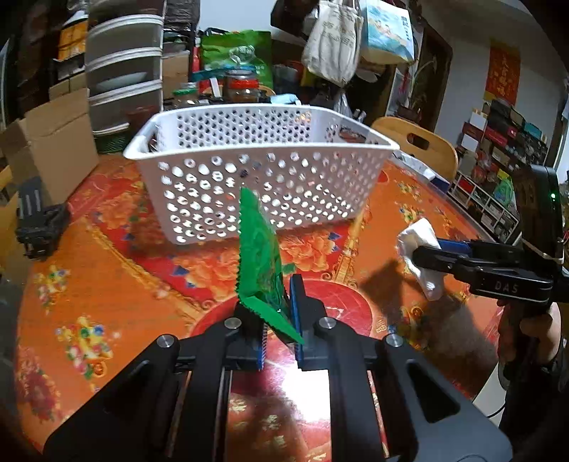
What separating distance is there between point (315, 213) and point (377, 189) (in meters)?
0.21

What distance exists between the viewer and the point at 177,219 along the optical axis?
0.665 feet

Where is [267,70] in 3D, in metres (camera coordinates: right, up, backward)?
(-0.062, 0.808, -0.953)

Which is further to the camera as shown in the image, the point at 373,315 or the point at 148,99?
the point at 148,99

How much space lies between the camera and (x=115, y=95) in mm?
355

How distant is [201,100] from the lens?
0.55 metres

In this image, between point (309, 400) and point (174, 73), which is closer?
point (309, 400)

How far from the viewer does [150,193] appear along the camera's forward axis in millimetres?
174

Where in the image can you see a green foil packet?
[261,256]

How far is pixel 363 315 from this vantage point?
0.642ft

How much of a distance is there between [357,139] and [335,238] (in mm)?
156

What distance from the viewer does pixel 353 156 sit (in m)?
0.21

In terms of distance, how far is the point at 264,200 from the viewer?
0.713 ft

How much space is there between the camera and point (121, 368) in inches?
4.73

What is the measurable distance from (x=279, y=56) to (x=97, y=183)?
127.5 centimetres

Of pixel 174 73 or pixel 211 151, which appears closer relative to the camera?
pixel 211 151

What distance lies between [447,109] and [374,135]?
325.0 cm

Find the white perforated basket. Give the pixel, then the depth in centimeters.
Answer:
[256, 185], 19.8 centimeters

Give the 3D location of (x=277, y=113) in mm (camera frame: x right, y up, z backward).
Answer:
(-2, 194, -350)

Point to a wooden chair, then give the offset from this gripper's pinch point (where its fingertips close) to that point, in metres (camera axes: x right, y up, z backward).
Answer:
(423, 146), offset (0.583, 0.345, -0.568)
